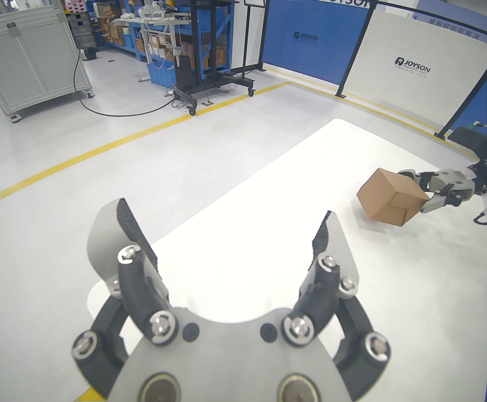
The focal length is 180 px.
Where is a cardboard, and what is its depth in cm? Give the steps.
Pixel: (389, 197)
Opposite edges: (368, 179), (411, 217)
Size in the image = sqrt((411 - 368)^2 + (217 - 179)^2) = 57 px
Real size ≈ 11.2 cm
Distance = focal length * real size / size in the image = 180 * 11.2 / 57 = 35.4 cm
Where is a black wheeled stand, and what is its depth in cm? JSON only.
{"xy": [183, 90], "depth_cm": 199.4}
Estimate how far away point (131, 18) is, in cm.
189.8
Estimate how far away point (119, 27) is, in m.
3.228
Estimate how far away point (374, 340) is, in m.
0.062
